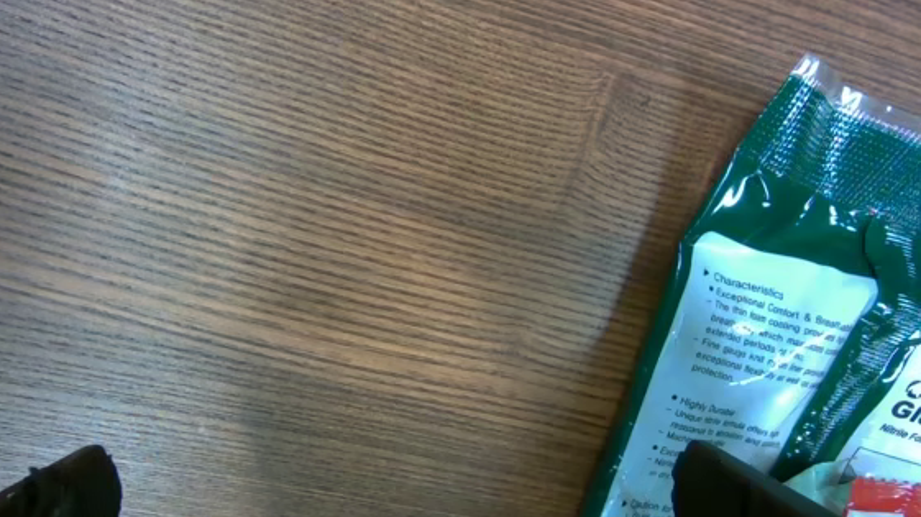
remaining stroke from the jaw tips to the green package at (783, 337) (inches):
2.0
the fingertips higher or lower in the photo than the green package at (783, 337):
lower
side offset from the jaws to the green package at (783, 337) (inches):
4.2 right
